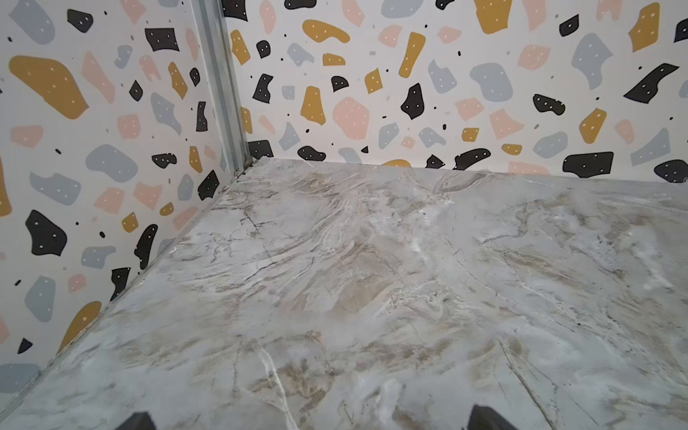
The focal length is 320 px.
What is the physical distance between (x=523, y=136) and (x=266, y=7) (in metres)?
0.394

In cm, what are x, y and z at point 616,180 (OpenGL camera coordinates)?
(34.4, 3.8, -45.1)

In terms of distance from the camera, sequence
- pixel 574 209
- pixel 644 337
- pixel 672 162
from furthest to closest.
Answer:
1. pixel 672 162
2. pixel 574 209
3. pixel 644 337

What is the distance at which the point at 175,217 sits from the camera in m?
0.430

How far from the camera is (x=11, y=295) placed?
0.238m

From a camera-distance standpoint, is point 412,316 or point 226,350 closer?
point 226,350

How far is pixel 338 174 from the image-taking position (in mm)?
477

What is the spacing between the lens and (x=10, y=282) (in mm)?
238

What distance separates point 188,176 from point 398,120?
32.1cm

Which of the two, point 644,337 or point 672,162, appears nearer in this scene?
point 644,337

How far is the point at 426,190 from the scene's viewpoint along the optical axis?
432 millimetres

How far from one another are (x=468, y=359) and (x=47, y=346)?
1.224 feet

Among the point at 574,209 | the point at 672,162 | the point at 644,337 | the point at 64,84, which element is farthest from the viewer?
the point at 672,162

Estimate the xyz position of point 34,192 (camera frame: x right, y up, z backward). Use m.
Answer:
(-0.275, 0.019, -0.258)

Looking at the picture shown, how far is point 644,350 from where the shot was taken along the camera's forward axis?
238 millimetres

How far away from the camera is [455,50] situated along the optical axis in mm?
451

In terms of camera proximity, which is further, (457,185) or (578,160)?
(578,160)

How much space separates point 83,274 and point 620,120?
2.162 ft

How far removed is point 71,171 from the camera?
0.952 ft

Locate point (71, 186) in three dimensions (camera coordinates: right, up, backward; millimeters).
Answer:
(-268, 26, -290)

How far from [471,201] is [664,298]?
0.605 feet

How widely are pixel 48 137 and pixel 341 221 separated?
0.964 feet

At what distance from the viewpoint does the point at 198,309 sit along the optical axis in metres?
0.263
